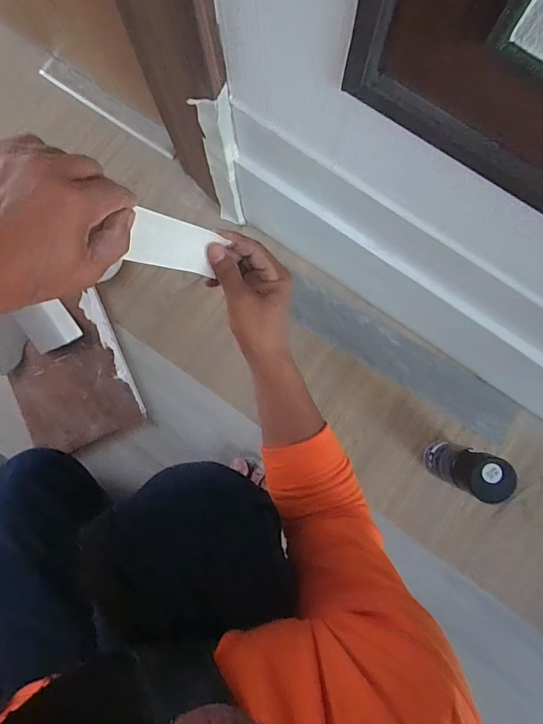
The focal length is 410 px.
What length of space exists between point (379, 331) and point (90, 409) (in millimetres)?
528

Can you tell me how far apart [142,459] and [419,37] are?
2.172 feet

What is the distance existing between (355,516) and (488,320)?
0.455 m

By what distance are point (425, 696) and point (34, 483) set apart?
0.514 metres

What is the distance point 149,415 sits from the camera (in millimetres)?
717

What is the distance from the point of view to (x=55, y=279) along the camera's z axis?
0.889ft

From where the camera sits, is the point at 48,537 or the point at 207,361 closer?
the point at 48,537

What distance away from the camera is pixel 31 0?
2.377 feet

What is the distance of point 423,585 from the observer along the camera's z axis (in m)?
0.684

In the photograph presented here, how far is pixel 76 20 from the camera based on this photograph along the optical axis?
732 mm

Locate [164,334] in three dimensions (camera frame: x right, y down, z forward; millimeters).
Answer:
(-196, -51, 746)

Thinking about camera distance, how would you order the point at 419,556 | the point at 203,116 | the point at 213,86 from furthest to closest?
the point at 419,556 > the point at 203,116 > the point at 213,86

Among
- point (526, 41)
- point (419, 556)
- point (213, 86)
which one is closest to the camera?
point (526, 41)

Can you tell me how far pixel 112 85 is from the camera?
2.532 feet

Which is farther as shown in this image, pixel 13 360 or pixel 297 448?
pixel 13 360

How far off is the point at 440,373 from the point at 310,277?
290mm

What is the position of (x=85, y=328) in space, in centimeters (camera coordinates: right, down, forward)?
(-33.3, -6.0, 72.5)

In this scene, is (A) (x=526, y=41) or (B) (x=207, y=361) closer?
(A) (x=526, y=41)

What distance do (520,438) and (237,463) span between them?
49.1cm

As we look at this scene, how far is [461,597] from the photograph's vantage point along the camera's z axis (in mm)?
680

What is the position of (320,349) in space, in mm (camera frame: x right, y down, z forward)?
(86, -22, 717)

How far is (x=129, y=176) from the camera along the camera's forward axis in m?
0.756

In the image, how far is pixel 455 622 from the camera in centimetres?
69.4
